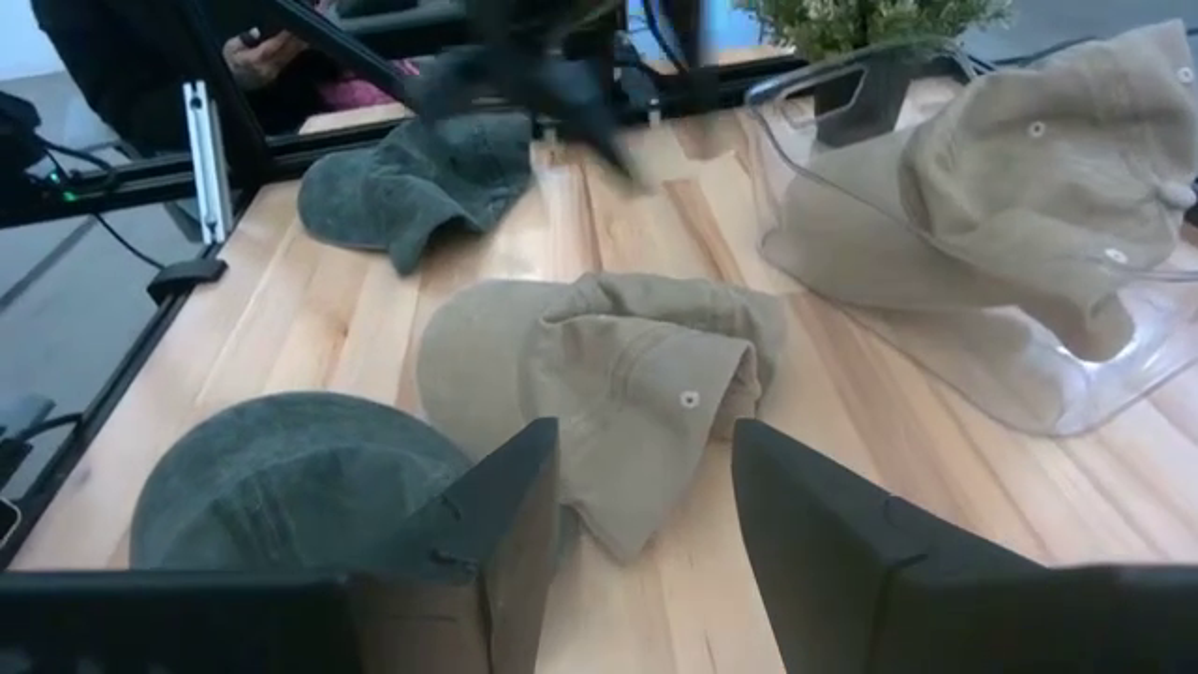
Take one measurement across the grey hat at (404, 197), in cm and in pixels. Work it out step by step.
Real span ≈ 19.3 cm
Edge pixels: (317, 237), (529, 142)
Span in the image = √((529 - 317)² + (237 - 142)²) = 232 px
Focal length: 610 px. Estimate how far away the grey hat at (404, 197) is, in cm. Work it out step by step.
Distance from the camera = focal length · real span / span in the image = 610 · 19.3 / 232 = 50.7 cm
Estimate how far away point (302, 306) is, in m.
0.440
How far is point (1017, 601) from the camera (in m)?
0.046
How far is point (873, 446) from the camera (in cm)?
29.8
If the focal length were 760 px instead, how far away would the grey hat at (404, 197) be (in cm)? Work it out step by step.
Distance from the camera = focal length · real span / span in the image = 760 · 19.3 / 232 = 63.2 cm
